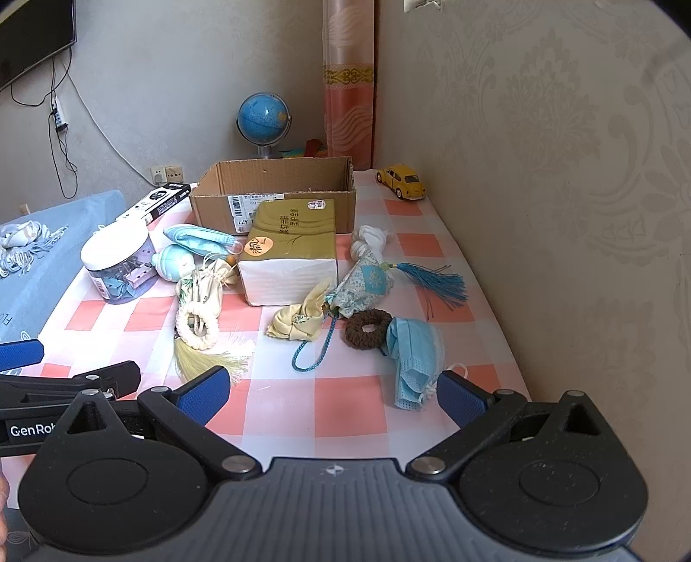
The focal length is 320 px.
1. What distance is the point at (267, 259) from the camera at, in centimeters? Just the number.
29.9
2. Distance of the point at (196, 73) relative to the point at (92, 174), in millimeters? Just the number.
768
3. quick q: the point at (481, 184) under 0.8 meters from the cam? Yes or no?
yes
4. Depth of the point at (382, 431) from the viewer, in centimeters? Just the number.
23.1
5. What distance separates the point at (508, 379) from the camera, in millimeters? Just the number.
260
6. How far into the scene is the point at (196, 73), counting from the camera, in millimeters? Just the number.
1036
